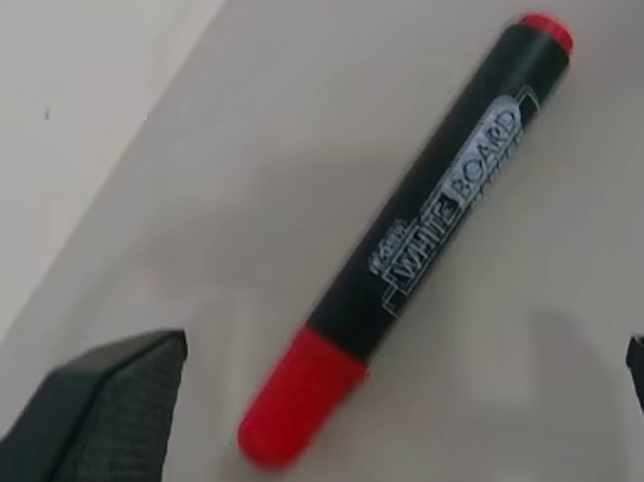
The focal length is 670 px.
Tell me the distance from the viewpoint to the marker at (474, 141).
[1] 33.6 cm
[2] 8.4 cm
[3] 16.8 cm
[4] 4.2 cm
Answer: 3
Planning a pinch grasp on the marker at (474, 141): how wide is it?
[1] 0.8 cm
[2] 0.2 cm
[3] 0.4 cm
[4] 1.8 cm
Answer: 4
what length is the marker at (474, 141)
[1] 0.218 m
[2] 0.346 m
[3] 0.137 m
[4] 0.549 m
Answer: 3
